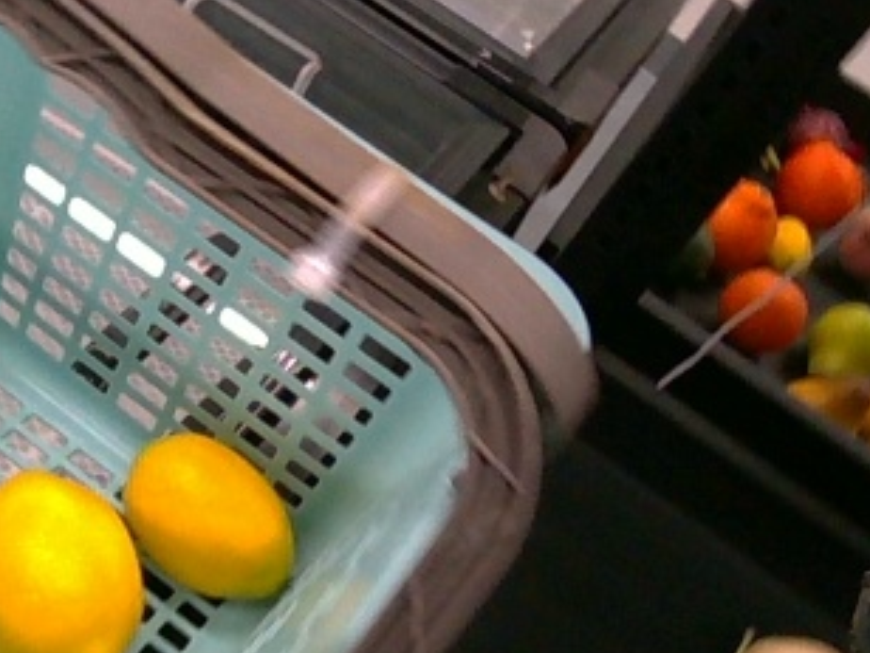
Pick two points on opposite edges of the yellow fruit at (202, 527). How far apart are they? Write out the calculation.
Physical size ≈ 5.8 cm
Edge pixels: (160, 570), (258, 472)
Apparent size = √((258 − 160)² + (570 − 472)²) = 139 px
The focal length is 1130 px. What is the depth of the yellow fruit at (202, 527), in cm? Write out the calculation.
Distance = focal length × physical size ÷ apparent size = 1130 × 5.8 ÷ 139 = 47.2 cm
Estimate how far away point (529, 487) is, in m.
0.20
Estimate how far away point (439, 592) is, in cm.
20.8
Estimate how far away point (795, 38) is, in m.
0.71
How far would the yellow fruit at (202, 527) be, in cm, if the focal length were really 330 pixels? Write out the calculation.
Distance = focal length × physical size ÷ apparent size = 330 × 5.8 ÷ 139 = 13.8 cm
